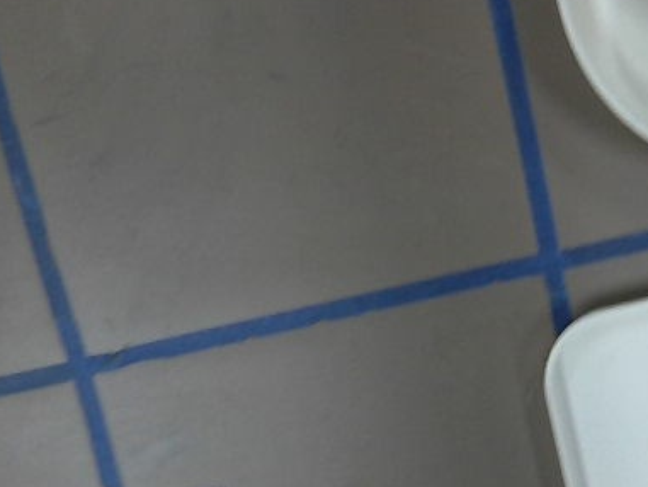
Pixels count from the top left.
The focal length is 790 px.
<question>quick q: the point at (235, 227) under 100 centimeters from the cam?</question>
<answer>yes</answer>
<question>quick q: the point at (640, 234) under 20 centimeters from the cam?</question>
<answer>no</answer>
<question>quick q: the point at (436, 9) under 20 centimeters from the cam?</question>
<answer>no</answer>
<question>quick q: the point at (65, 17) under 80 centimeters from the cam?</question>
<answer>yes</answer>
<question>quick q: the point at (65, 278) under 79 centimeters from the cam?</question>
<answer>yes</answer>
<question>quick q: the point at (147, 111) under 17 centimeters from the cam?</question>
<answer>no</answer>
